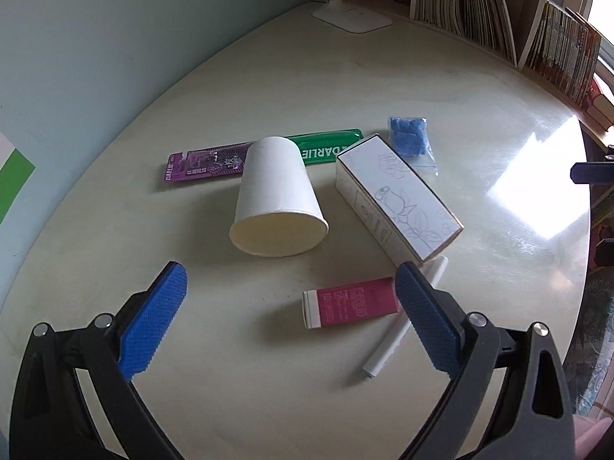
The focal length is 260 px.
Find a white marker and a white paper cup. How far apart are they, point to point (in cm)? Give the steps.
White marker: at (434, 269), depth ≈ 19.1 cm
White paper cup: at (279, 219), depth ≈ 18.3 cm
Difference across the image ≈ 13.7 cm
Depth difference = 19.1 - 18.3 = 0.8 cm
Distance = sqrt(difference across the image^2 + depth difference^2) = sqrt(13.7^2 + 0.8^2) = 13.7 cm
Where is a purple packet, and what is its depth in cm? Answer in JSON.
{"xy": [222, 160], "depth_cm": 27.9}
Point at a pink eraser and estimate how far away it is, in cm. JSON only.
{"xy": [366, 299], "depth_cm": 17.2}
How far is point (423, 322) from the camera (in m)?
0.078
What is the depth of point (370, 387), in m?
0.160
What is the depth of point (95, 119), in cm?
31.1
